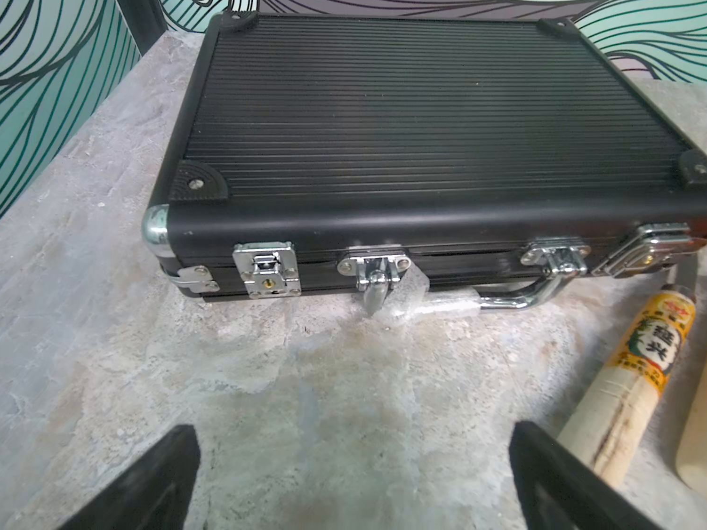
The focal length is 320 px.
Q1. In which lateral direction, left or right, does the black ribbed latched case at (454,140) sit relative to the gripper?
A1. Going by the photo, right.

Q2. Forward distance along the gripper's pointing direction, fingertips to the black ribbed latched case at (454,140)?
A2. 11.8 cm ahead.

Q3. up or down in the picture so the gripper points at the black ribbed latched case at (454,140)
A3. Up, in its own frame.

